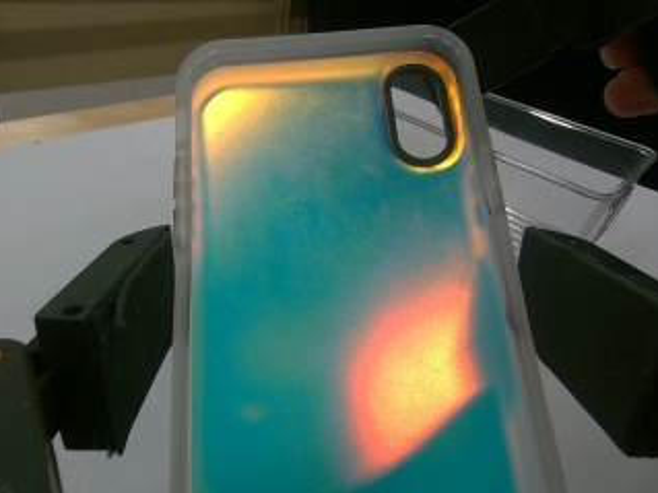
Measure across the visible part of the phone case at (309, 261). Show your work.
Real span ≈ 6.5 cm
Edges: (175, 263), (511, 259)
Apparent span = √((511 - 175)² + (263 - 259)²) = 336 px
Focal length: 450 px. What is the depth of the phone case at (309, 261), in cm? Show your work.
Distance = focal length · real span / apparent span = 450 · 6.5 / 336 = 8.7 cm
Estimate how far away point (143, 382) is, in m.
0.08
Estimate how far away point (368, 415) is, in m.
0.08
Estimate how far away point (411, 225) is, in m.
0.09
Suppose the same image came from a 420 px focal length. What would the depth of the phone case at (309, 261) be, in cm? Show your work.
Distance = focal length · real span / apparent span = 420 · 6.5 / 336 = 8.1 cm
